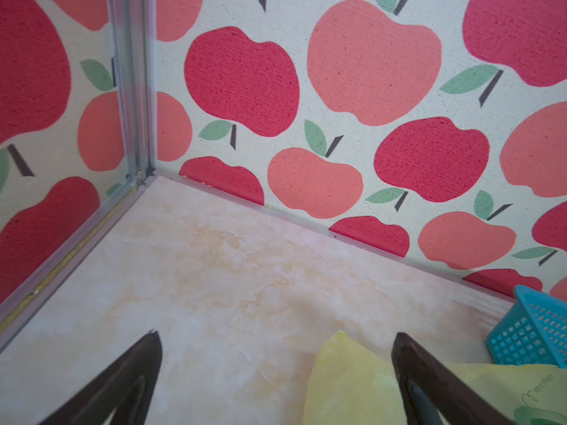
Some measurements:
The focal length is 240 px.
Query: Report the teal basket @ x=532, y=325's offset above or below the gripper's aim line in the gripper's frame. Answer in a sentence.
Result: It's 19.7 cm down.
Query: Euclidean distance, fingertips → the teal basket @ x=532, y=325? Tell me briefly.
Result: 43.9 cm in a straight line.
